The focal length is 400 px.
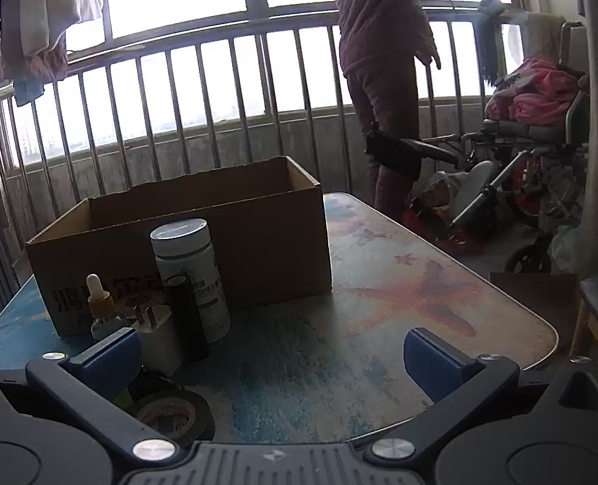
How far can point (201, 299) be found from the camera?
0.314m

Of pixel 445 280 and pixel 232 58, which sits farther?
pixel 232 58

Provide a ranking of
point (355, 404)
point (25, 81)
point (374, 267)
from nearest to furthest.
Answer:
point (355, 404), point (374, 267), point (25, 81)

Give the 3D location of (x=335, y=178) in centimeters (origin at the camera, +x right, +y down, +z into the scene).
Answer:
(17.7, -30.8, 193.5)

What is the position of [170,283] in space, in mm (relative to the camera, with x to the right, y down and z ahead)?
(-97, 31, 298)

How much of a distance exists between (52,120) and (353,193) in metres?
1.567

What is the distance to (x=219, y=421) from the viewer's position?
257 millimetres

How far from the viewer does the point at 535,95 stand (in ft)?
3.199

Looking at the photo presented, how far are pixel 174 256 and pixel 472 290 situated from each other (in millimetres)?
270

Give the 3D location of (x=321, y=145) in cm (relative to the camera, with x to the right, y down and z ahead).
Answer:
(10.7, -45.6, 187.7)

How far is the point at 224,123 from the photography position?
5.935 ft

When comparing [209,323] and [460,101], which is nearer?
[209,323]

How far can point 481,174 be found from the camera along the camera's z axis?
1113 millimetres

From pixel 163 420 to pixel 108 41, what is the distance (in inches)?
72.18

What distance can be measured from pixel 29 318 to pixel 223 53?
1.575 metres

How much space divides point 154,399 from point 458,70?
1840mm

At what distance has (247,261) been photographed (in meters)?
0.355

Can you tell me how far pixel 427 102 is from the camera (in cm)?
169.8

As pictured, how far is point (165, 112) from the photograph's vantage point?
5.769ft

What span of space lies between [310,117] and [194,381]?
165.7 cm

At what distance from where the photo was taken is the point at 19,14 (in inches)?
39.21

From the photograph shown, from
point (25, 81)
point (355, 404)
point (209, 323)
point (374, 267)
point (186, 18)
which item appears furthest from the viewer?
point (186, 18)

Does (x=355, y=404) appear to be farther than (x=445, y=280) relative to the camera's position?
No
